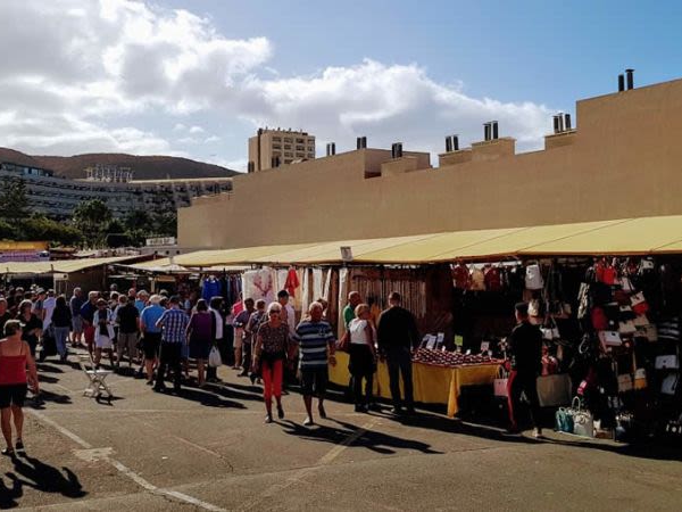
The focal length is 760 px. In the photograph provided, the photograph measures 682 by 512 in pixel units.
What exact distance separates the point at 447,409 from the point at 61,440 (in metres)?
5.36

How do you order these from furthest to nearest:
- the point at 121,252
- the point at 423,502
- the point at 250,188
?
the point at 121,252, the point at 250,188, the point at 423,502

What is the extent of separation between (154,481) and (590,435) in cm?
524

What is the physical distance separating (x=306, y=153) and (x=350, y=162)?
113 ft

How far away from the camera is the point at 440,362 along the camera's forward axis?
1155 cm

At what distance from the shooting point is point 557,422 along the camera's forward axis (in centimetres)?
983

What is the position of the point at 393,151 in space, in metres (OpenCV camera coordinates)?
(1.98, -3.90, 28.70)

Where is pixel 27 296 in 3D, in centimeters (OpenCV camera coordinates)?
(-903, 116, 2176)

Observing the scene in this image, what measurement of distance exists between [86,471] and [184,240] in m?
37.8

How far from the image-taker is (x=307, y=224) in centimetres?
3110

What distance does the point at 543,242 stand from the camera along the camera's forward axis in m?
11.2

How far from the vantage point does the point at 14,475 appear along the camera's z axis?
25.8 feet

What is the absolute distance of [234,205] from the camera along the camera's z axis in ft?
124

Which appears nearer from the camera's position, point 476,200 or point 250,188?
point 476,200

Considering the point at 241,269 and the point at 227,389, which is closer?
the point at 227,389

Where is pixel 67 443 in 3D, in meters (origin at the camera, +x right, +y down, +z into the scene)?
(-3.38, 2.31, 9.34)

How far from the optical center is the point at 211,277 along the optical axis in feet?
69.2

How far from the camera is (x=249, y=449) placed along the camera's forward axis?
8.93 metres

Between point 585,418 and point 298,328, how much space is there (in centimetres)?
397

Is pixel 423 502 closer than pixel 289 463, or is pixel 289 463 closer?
pixel 423 502

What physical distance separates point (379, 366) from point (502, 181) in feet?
34.9

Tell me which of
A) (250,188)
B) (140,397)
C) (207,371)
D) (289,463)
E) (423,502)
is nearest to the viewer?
(423,502)

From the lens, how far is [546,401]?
33.3 ft
